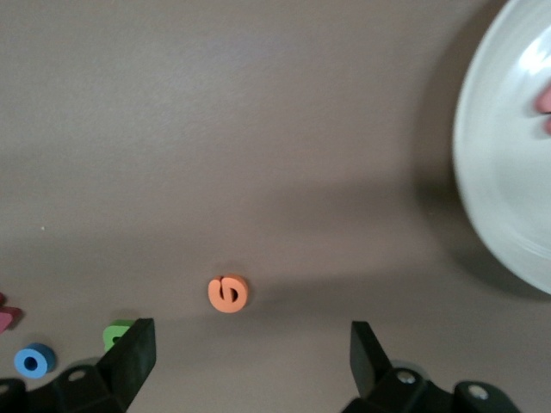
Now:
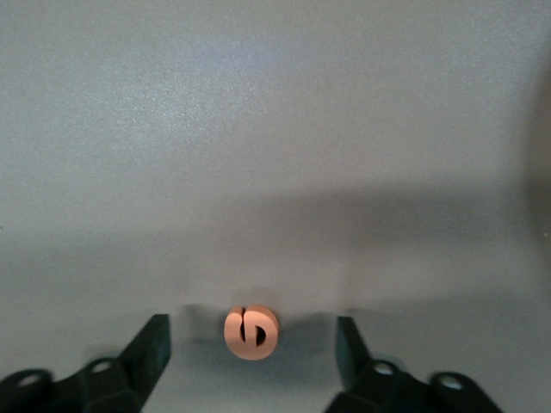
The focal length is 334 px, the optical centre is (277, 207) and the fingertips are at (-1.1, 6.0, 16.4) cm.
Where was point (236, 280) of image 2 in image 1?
[216, 256]
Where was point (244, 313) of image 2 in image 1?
[221, 279]
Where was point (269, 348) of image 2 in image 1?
[241, 303]
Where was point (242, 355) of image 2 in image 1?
[221, 309]
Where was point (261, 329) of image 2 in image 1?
[234, 290]
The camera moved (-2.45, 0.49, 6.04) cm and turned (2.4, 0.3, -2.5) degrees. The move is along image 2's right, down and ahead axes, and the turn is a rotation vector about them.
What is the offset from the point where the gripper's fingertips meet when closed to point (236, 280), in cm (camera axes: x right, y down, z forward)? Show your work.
In image 1: (216, 256)
Lens distortion: small
With the camera's turn undone = (216, 256) rotated by (-2.4, -0.3, 2.5) degrees = (211, 268)
Disparity in x = 211 - 236 = -25 px
Pixels from centre = 211 - 277 = -66 px
Depth = (focal length · move right - pixels from centre · move ahead) / disparity = (334 · (-2.45) - (-66) · 6.04) / (-25) = (-818.3 - (-398.64)) / (-25) = -419.66 / (-25) = 16.8 cm
Right of the camera = (x - centre x) · depth / focal length = (236 - 277) · 16.8 / 334 = -2.1 cm
Down from the camera = (y - centre y) · depth / focal length = (280 - 207) · 16.8 / 334 = 3.7 cm
From the fingertips = (right, down, depth) - fingertips = (-2.1, 3.7, 16.8) - (-1.1, 6.0, 16.4) = (-1.0, -2.3, 0.4) cm
Between the fingers? no
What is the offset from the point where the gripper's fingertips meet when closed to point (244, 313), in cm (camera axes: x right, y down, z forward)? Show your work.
In image 1: (221, 279)
Lens distortion: small
With the camera's turn undone = (221, 279) rotated by (-2.4, -0.3, 2.5) degrees = (215, 291)
Disparity in x = 215 - 244 = -29 px
Pixels from centre = 215 - 277 = -62 px
Depth = (focal length · move right - pixels from centre · move ahead) / disparity = (334 · (-2.45) - (-62) · 6.04) / (-29) = (-818.3 - (-374.48)) / (-29) = -443.82 / (-29) = 15.3 cm
Right of the camera = (x - centre x) · depth / focal length = (244 - 277) · 15.3 / 334 = -1.5 cm
Down from the camera = (y - centre y) · depth / focal length = (313 - 207) · 15.3 / 334 = 4.9 cm
From the fingertips = (right, down, depth) - fingertips = (-1.5, 4.9, 15.3) - (-1.1, 6.0, 16.4) = (-0.4, -1.1, -1.1) cm
Between the fingers? maybe
